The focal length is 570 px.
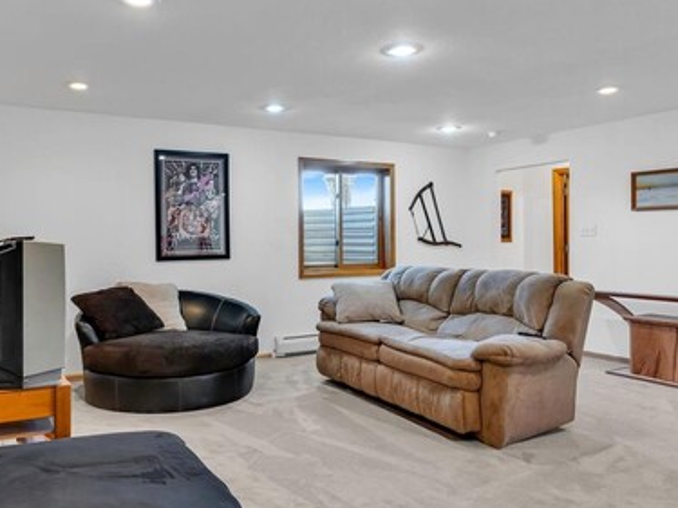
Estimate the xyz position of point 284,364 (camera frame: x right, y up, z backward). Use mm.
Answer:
(-547, -1080, -5600)

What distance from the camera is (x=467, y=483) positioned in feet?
9.67

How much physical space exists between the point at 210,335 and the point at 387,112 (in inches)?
99.7

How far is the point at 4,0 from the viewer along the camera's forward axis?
253cm

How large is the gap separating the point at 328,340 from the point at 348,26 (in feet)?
8.53

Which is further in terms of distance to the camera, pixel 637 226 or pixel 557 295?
pixel 637 226

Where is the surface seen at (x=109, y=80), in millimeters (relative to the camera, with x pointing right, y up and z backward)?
(-1616, 1219, -3870)

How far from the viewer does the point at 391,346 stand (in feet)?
13.4

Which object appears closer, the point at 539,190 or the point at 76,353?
the point at 76,353

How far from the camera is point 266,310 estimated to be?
19.3ft

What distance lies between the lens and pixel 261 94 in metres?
4.44

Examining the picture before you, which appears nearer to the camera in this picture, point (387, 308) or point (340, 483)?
point (340, 483)

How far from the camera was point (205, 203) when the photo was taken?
545cm

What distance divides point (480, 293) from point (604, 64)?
1753 millimetres

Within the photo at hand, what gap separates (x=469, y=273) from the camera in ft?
15.4

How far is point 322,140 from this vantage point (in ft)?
20.6

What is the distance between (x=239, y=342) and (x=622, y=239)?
394cm

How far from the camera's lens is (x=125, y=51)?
328cm

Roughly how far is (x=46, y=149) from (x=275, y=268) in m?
2.47

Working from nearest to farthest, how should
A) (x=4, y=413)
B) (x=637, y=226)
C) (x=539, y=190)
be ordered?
(x=4, y=413)
(x=637, y=226)
(x=539, y=190)

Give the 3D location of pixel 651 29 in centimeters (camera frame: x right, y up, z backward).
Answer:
(169, 123, -334)

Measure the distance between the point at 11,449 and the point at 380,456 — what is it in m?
2.03

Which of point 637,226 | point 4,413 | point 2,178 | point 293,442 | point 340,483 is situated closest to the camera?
point 4,413
